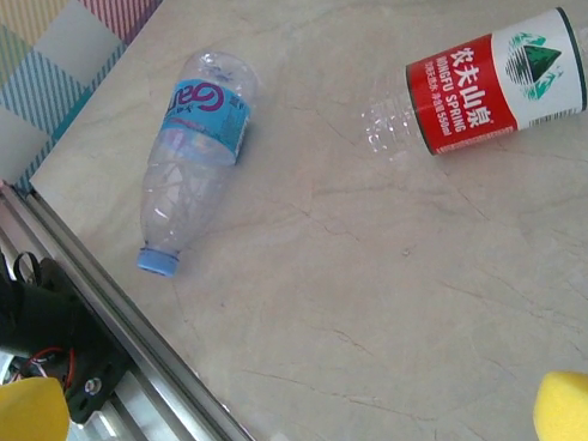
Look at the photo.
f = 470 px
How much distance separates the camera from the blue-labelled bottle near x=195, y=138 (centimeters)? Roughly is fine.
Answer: 38 centimeters.
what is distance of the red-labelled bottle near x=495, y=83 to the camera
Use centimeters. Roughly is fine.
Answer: 27 centimeters.
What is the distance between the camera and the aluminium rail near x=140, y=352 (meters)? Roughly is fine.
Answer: 0.40 meters.
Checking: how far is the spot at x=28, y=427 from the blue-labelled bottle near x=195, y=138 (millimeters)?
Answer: 320 millimeters.
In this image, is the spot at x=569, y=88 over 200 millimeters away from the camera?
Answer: Yes.
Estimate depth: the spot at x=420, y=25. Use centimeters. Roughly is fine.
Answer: 39 centimeters.
